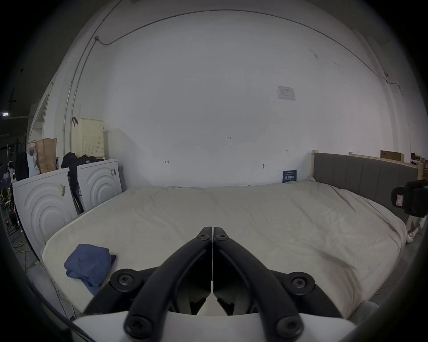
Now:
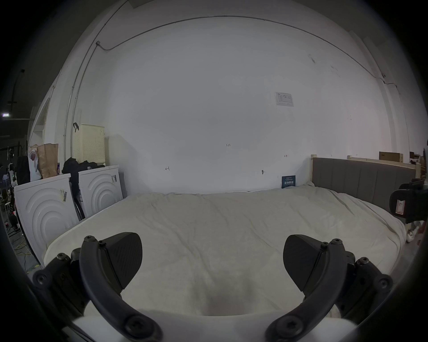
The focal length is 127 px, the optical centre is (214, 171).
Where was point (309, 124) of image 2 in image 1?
[311, 119]
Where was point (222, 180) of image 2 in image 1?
[222, 174]
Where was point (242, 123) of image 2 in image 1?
[243, 115]
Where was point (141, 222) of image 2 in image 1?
[139, 215]
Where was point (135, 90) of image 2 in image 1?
[135, 83]
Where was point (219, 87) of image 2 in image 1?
[220, 80]
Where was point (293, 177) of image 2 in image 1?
[294, 172]
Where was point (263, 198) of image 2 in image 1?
[263, 192]
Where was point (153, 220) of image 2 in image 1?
[151, 213]
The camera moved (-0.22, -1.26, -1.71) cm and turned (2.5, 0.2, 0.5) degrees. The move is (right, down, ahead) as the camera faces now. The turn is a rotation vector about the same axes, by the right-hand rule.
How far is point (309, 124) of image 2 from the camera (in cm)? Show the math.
In image 1: (311, 119)
Lens distortion: too large to triangulate
Estimated depth ≈ 112.6 cm
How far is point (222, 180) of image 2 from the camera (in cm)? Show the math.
In image 1: (222, 174)
Lens distortion: small
With the camera's turn undone = (222, 174) rotated by (-2.5, -0.2, -0.5) degrees = (222, 179)
Shift in y = 179 - 180 = -1 px, too small to triangulate
Estimated depth ≈ 125.4 cm
